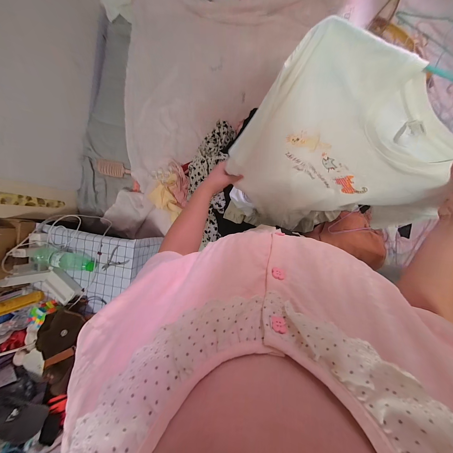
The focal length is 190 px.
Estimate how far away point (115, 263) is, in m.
0.719
